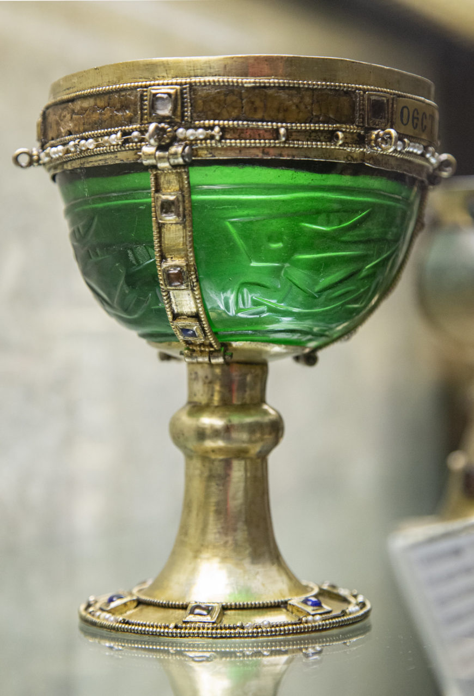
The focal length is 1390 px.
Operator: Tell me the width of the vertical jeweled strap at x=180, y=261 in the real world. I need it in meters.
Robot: 0.012 m
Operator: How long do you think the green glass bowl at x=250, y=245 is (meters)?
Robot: 0.113 m
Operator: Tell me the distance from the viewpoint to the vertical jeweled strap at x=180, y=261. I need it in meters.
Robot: 0.456 m
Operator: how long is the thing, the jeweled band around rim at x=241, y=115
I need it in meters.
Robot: 0.127 m
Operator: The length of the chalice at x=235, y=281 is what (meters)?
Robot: 0.196 m
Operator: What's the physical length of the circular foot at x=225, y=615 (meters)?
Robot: 0.101 m
